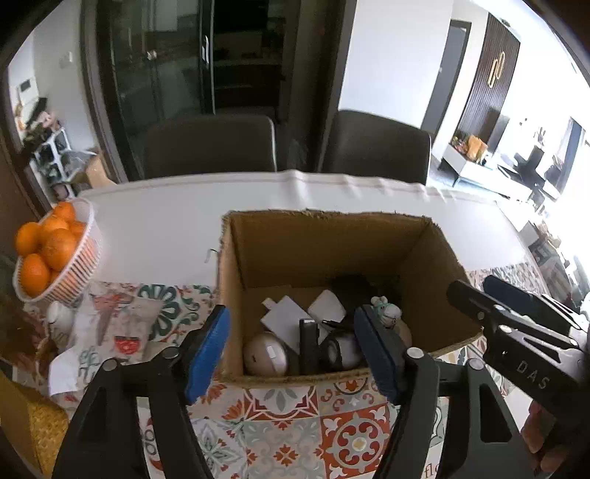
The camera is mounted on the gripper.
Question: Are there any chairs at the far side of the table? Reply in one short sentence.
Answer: Yes, there are dark chairs at the far side of the table.

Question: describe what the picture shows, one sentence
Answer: A black gripper with blue pads reaches toward an open cardboard box of small items on a table with a patterned tile-style covering, with a basket of oranges to the left and a room in the background.

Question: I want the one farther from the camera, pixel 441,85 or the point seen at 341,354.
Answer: pixel 441,85

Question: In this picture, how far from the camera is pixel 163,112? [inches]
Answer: 41.9 inches

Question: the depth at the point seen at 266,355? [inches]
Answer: 9.2 inches

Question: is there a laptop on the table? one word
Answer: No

